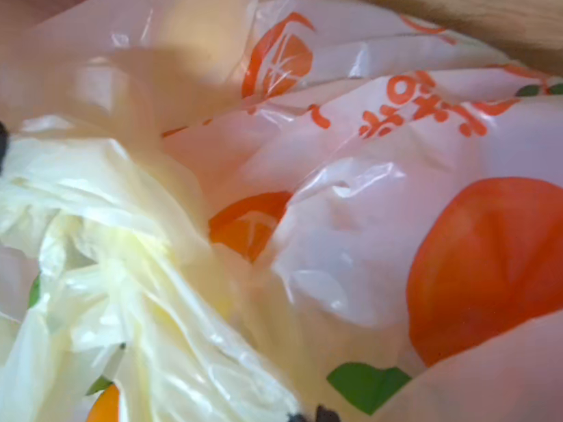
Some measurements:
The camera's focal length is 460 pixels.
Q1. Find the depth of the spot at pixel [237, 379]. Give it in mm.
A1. 101

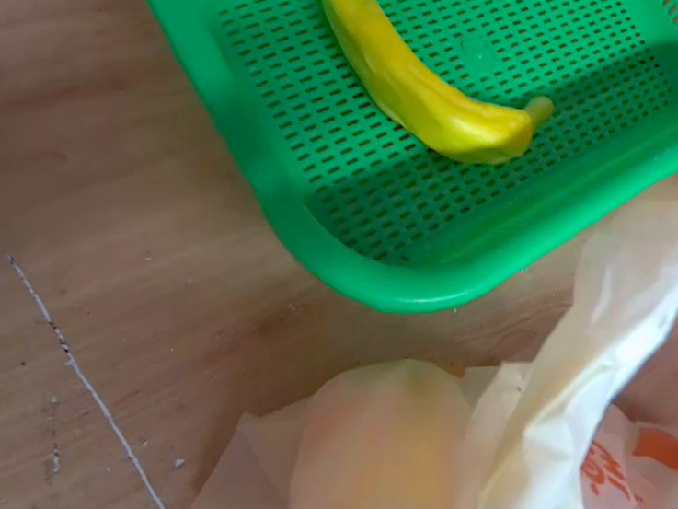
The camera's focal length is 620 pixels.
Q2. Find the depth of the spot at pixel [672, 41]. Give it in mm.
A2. 420

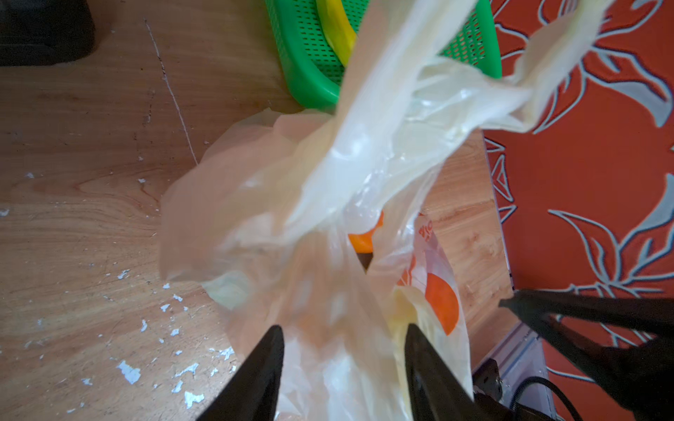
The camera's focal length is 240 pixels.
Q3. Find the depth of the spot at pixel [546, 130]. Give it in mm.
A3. 502

